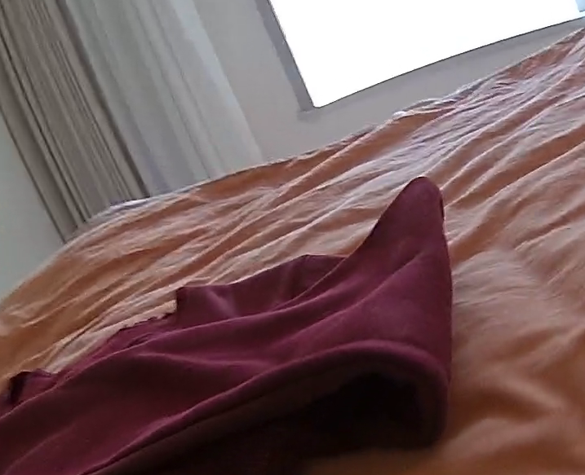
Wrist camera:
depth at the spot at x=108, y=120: 2.8 meters
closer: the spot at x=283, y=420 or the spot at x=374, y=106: the spot at x=283, y=420
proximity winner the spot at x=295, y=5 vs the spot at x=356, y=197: the spot at x=356, y=197
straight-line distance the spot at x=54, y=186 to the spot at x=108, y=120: 0.4 meters
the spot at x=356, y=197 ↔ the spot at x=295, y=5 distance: 2.5 meters
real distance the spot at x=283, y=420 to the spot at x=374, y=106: 2.6 meters
